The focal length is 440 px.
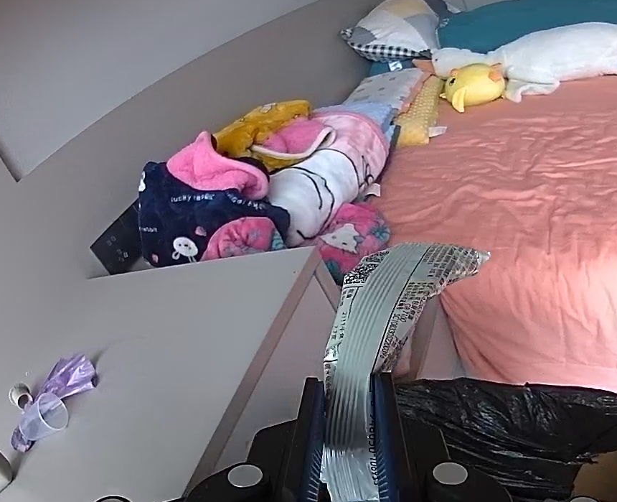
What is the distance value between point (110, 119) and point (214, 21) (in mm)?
475

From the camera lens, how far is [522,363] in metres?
0.777

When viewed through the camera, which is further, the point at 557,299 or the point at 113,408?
the point at 557,299

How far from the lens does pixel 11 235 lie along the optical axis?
1.976ft

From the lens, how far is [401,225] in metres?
0.909

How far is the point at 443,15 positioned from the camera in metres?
1.728

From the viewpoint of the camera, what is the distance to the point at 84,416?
39.3 cm

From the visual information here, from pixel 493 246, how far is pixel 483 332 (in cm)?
16.6

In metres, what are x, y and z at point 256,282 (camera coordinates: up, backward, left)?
(-0.032, -0.445, 0.053)

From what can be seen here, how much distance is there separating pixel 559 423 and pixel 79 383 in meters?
0.482

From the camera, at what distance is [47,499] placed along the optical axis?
1.032 feet

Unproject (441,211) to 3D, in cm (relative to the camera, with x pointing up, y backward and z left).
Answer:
(8.5, -89.5, -27.8)

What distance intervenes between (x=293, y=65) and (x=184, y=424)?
1.265 meters

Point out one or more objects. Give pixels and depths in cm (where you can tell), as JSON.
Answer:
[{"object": "clear plastic cup", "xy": [45, 419]}, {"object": "white desk", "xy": [177, 342], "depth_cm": 42.1}, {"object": "trash box", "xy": [564, 430], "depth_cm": 29.1}, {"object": "silver-grey snack wrapper", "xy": [377, 329], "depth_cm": 13.1}]

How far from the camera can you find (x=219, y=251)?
62.4 centimetres

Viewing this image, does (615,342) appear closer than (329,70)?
Yes

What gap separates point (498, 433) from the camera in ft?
1.068

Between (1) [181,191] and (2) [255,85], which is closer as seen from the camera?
(1) [181,191]
